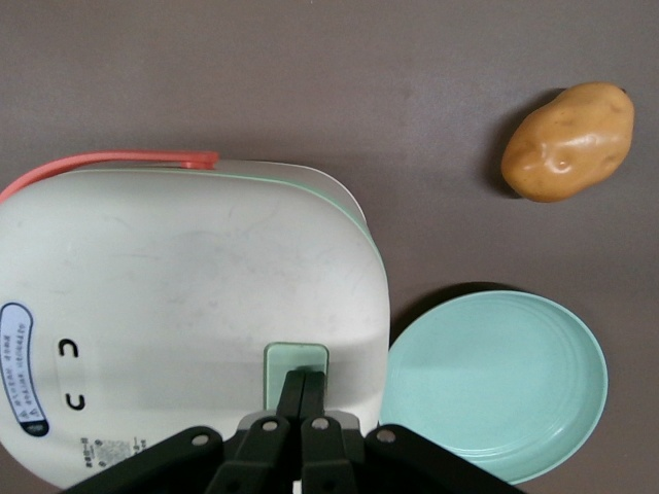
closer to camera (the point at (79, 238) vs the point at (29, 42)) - the point at (79, 238)
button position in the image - (297, 360)
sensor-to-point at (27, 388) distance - 0.16 m
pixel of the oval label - (18, 367)
